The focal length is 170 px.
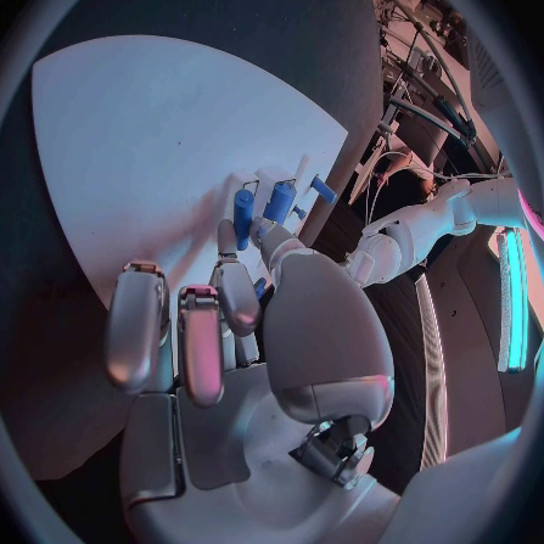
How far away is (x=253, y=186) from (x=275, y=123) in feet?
0.15

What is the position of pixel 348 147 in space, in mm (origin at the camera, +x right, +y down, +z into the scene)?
(188, -237, 329)

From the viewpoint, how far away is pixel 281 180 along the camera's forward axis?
13.8 cm

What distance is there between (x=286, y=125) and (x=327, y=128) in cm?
10.6

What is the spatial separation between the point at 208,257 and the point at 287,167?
0.12 metres

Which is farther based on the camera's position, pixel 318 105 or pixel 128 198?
pixel 318 105

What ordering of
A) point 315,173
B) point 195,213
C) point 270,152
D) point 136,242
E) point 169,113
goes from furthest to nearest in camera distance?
point 315,173 > point 270,152 > point 195,213 > point 136,242 > point 169,113

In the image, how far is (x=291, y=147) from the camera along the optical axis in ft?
0.50

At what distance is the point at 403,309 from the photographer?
67.91 inches

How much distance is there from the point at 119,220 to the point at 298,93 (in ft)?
0.50

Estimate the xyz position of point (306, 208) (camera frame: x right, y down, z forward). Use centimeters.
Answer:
(6.7, -9.9, 30.8)

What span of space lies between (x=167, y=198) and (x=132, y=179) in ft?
0.08

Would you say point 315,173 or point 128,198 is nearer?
point 128,198

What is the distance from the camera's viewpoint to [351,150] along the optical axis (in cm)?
36.4

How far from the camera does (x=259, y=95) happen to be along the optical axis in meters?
0.08

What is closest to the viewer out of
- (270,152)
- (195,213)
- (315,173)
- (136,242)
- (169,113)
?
(169,113)

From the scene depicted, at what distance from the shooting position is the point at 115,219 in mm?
57

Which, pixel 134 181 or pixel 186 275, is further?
pixel 186 275

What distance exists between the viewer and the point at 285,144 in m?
0.14

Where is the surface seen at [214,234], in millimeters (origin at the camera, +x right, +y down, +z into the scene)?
(-51, -27, 139)

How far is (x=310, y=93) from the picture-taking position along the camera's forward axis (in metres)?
0.12

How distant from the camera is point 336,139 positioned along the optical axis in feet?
0.77

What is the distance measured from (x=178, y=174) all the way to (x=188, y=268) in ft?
0.24
